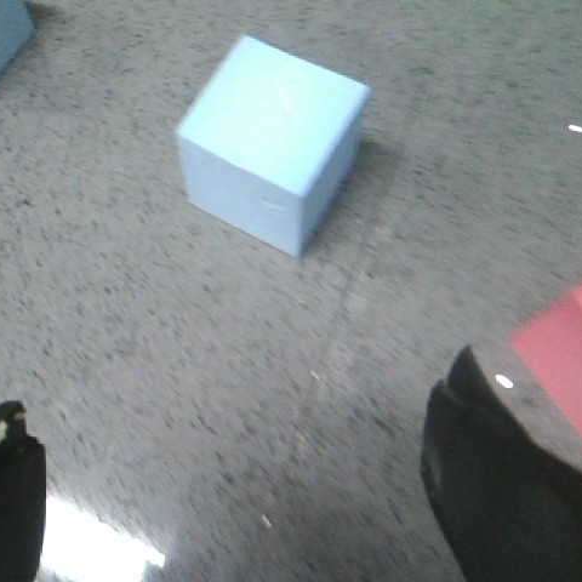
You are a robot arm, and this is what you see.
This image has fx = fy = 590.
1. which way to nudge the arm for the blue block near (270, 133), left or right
right
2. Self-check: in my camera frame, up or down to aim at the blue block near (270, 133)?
up
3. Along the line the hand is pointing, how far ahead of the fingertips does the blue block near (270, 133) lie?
145 millimeters
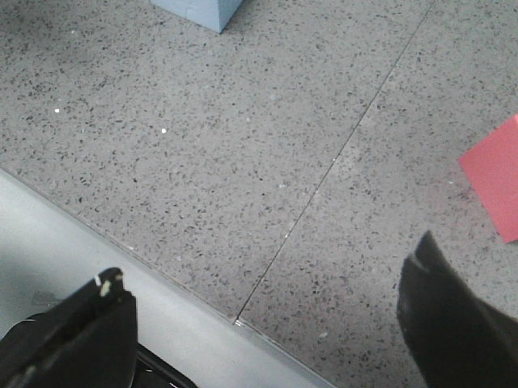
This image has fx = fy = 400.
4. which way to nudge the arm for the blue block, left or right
left
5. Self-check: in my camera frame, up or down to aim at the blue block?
up
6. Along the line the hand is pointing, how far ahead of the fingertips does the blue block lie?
211 millimeters
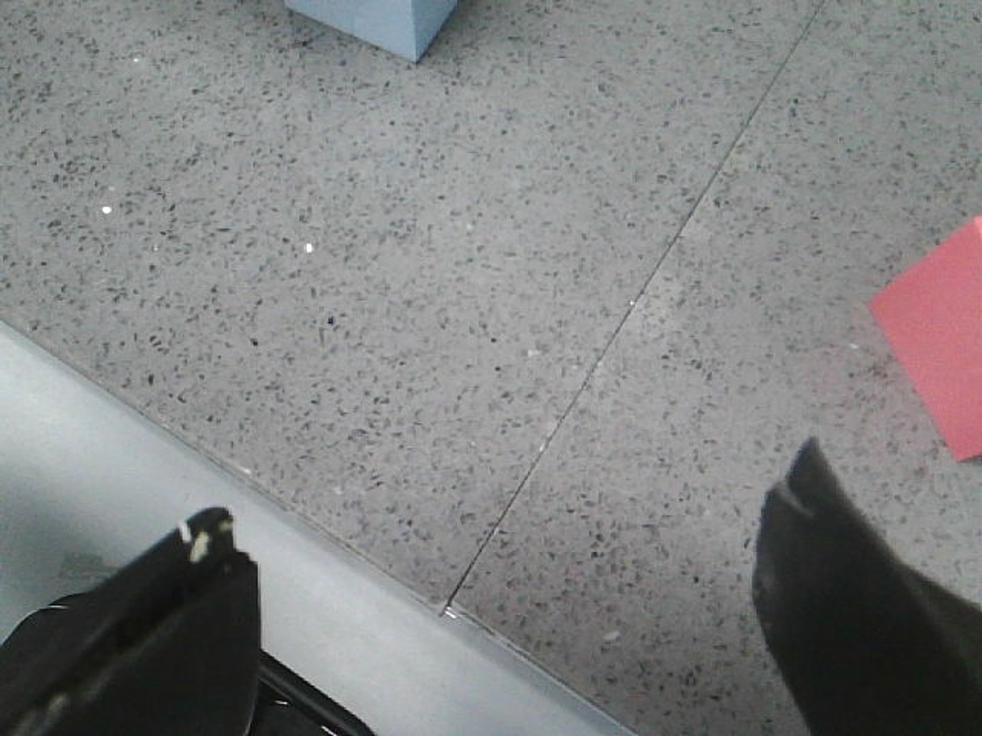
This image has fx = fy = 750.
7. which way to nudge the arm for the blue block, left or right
left
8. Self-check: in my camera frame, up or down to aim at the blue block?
up
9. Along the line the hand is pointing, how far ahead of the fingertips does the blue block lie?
211 millimeters
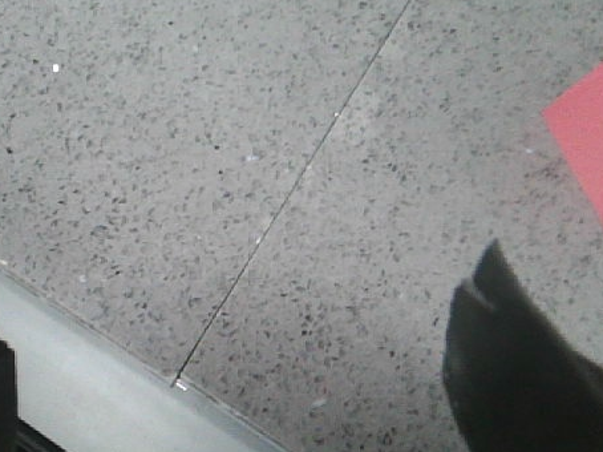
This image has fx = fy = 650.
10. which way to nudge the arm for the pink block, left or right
right
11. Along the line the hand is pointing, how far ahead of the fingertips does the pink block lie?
131 millimeters
